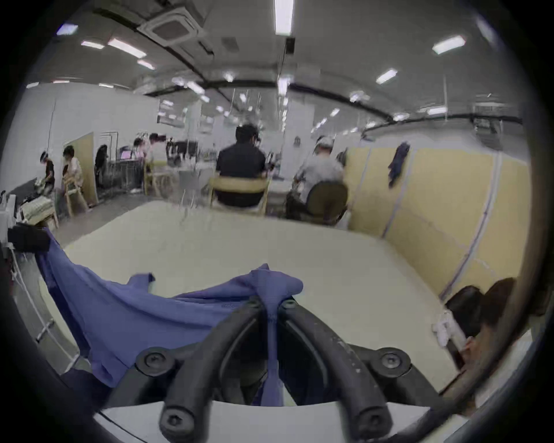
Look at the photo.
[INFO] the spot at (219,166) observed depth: 1292 millimetres
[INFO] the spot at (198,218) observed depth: 961 millimetres
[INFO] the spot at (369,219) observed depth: 1905 millimetres
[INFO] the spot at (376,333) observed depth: 387 millimetres
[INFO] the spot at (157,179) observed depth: 2732 millimetres
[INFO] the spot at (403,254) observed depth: 1208 millimetres
